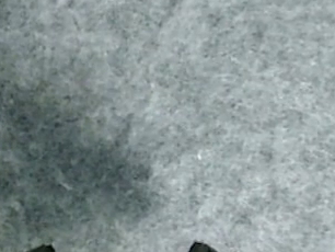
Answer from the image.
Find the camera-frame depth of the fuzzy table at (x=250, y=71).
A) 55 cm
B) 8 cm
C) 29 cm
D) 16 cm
D) 16 cm
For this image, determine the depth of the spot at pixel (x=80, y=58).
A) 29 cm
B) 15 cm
B) 15 cm
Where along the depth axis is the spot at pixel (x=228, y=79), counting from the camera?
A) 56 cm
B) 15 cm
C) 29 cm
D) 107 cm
B) 15 cm
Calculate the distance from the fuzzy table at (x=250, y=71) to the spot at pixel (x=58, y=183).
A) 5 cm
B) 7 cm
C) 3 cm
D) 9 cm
B) 7 cm
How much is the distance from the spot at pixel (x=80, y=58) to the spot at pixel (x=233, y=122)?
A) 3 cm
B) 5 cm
B) 5 cm
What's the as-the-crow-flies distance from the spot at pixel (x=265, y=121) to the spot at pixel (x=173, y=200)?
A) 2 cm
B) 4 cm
B) 4 cm
